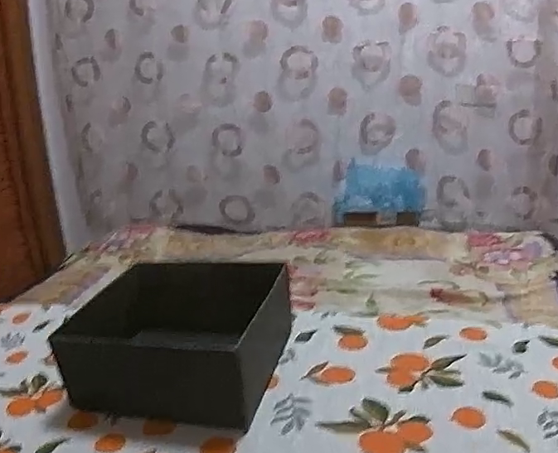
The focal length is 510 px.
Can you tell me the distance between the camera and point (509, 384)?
11.94 inches

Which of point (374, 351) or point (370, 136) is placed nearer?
point (374, 351)

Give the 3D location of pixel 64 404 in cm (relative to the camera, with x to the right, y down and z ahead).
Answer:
(-15.0, 11.8, 31.6)

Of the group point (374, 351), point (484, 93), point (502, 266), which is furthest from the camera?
point (484, 93)

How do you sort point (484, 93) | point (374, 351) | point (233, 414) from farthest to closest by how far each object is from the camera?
point (484, 93) > point (374, 351) > point (233, 414)

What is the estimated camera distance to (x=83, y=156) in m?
2.340

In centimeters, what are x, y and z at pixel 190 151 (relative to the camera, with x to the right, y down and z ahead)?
(-38.8, -34.8, 226.5)

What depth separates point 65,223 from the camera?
7.936 feet

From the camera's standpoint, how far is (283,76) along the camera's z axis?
213.2 cm

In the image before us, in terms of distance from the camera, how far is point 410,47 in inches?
79.51

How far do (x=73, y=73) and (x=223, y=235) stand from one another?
1.281 m

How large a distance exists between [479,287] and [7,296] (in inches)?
48.49

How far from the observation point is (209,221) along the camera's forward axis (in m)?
2.344

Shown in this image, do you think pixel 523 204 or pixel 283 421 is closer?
pixel 283 421

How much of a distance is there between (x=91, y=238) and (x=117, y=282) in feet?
7.319

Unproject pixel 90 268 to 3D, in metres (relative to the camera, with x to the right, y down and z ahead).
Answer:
(-0.515, 0.101, 1.342)

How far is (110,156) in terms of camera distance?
232.3cm

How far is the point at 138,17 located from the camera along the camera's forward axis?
212.2 centimetres

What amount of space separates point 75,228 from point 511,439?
2469 mm

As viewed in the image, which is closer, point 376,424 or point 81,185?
point 376,424

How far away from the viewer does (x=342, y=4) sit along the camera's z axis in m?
2.013

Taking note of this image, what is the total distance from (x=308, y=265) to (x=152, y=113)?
1259mm

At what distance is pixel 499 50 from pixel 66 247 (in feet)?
7.235
